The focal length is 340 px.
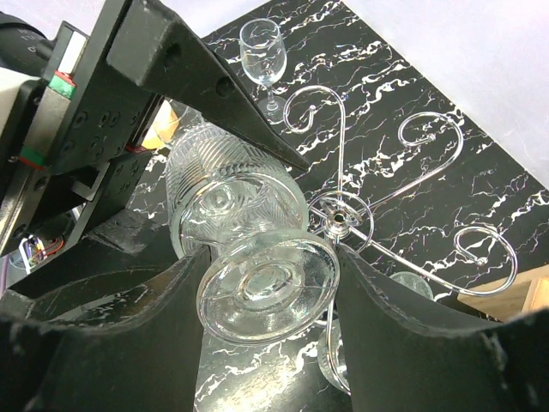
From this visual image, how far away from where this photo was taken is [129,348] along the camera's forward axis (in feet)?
0.21

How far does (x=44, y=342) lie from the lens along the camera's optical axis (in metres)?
0.04

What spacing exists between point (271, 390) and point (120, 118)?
50.9 cm

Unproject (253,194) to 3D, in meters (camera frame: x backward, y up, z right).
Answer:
(-0.149, 0.007, -0.011)

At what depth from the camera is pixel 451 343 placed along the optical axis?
4.9 cm

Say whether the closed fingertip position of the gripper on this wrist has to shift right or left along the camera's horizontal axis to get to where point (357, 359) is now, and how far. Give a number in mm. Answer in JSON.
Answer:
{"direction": "right", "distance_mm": 27}

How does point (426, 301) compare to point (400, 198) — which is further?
point (400, 198)

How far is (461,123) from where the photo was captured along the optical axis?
2.152ft

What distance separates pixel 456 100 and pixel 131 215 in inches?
26.88

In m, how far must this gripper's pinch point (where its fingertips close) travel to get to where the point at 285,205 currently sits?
0.02

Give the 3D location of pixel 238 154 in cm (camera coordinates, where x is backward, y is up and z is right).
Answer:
(-15.4, 2.5, -1.8)

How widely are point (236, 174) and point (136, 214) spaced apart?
82 millimetres

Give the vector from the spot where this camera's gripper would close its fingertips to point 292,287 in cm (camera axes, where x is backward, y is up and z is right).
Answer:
(1.1, -1.3, 0.8)

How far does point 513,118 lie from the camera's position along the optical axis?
573 mm

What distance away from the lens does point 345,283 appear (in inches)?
4.79

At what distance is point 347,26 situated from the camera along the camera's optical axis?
77.2cm

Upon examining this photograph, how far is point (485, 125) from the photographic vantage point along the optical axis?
63.6 centimetres

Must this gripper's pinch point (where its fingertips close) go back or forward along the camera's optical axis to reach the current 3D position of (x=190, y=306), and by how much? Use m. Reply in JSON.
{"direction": "back", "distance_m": 0.041}

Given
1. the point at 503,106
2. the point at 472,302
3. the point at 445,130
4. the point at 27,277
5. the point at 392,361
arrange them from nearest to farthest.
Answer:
the point at 392,361 < the point at 27,277 < the point at 472,302 < the point at 503,106 < the point at 445,130

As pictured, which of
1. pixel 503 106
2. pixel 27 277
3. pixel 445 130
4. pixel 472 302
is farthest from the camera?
pixel 445 130

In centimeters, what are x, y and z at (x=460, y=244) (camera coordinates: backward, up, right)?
(-57.4, -5.9, 31.4)

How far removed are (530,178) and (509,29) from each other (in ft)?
0.87

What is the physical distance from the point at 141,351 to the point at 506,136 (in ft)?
2.35

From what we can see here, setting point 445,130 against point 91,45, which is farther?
point 445,130

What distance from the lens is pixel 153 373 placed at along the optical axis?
0.248 ft

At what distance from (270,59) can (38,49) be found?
48.0cm

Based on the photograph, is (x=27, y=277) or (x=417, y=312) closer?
(x=417, y=312)
